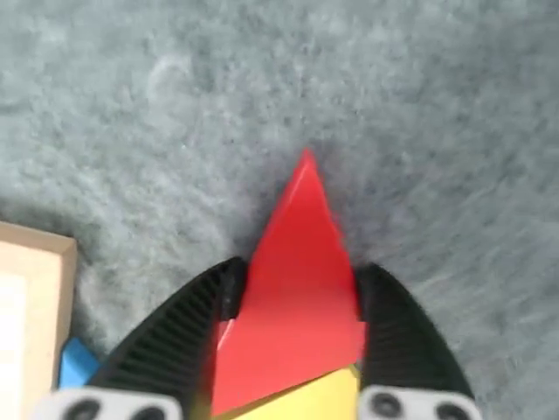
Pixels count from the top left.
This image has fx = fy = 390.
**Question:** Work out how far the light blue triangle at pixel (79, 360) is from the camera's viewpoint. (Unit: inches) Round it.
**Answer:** 5 inches.

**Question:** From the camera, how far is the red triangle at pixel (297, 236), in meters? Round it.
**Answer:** 0.10 meters.

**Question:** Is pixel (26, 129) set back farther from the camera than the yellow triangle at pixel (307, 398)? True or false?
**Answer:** False.

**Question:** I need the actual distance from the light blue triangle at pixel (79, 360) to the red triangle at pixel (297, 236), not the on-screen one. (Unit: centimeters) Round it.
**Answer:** 8 centimeters.

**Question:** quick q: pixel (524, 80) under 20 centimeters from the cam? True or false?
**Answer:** True.

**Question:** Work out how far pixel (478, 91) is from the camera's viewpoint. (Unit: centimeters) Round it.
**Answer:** 10 centimeters.

